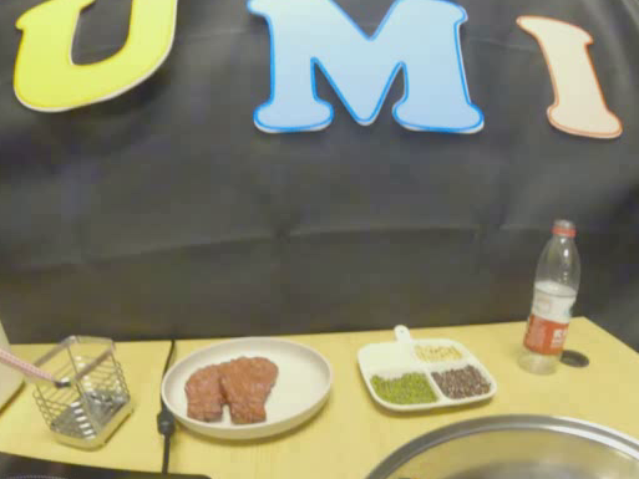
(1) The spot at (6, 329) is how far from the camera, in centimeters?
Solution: It's 60.1 cm away.
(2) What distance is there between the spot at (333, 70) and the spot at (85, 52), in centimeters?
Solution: Estimated: 43.0 cm.
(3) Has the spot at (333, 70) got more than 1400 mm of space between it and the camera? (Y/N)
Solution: N
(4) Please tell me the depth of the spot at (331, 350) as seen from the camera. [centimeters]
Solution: Depth: 60.4 cm.
